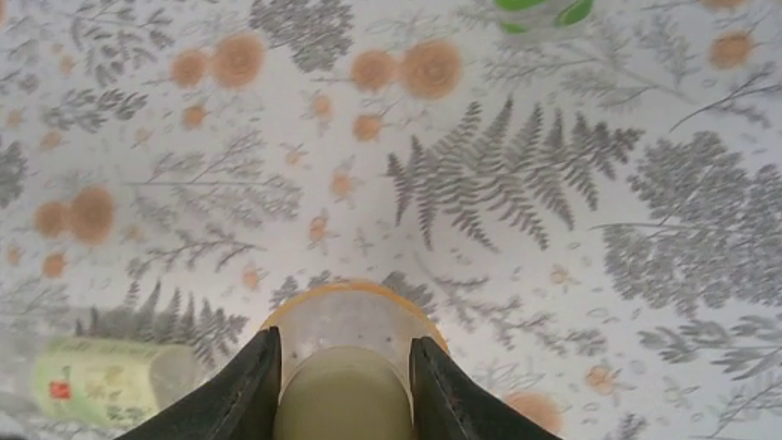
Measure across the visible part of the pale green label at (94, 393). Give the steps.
True span ≈ 5.8 cm
Edges: (91, 422), (102, 341)
Apparent span = √((102 − 91)² + (422 − 341)²) = 82 px
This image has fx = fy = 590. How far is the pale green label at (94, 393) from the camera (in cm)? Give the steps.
Distance from the camera = focal length × true span ÷ apparent span = 590 × 5.8 ÷ 82 = 41.7 cm
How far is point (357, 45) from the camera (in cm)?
40.9
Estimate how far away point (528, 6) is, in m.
0.314
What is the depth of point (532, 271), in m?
0.369
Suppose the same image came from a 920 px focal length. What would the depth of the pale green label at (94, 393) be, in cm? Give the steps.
Distance from the camera = focal length × true span ÷ apparent span = 920 × 5.8 ÷ 82 = 65.1 cm
